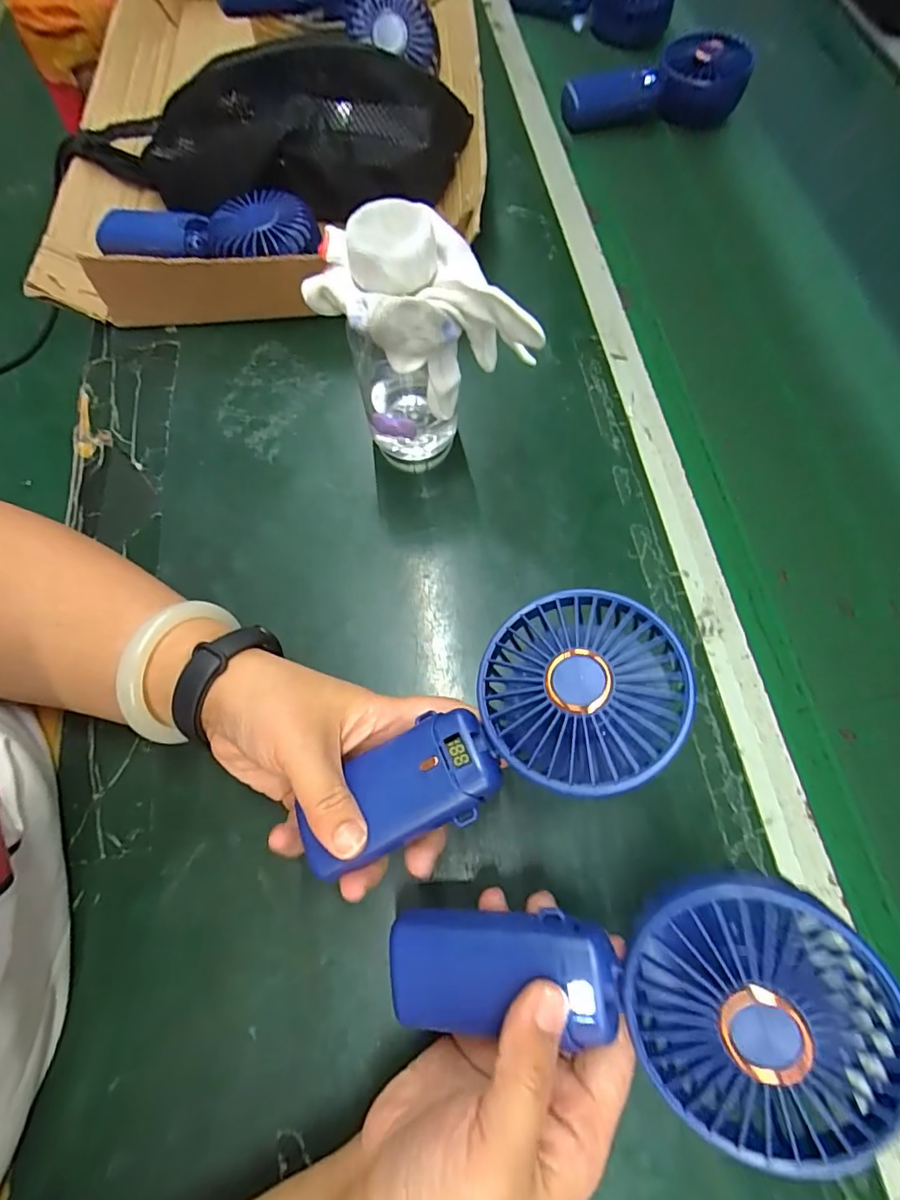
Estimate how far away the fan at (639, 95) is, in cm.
53.1
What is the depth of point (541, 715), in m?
0.217
